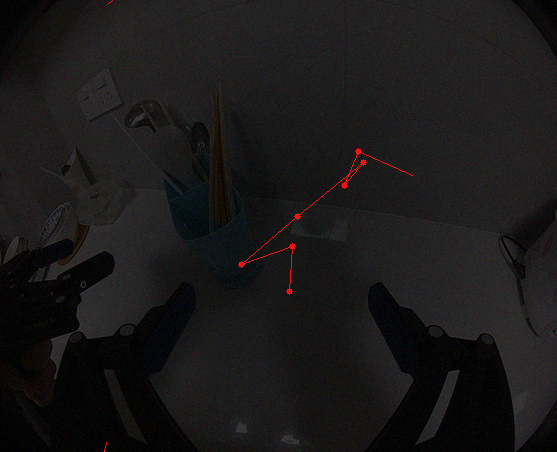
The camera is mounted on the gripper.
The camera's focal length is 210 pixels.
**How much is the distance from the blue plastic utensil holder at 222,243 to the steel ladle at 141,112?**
23.3cm.

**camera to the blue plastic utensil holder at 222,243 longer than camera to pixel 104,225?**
No.

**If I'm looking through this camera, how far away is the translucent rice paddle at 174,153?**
25.5cm.

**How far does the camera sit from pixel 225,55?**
20.4cm.

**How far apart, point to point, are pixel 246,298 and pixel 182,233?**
13.4cm.

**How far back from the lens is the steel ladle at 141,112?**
23.0cm.

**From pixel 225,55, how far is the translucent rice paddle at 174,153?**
15.1cm.

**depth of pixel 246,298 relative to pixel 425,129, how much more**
7.7cm.

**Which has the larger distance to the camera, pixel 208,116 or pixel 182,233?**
Pixel 208,116.

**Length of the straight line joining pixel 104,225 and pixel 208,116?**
42.3cm.

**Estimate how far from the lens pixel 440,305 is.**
25.2cm.

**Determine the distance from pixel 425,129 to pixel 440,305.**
26.1cm.

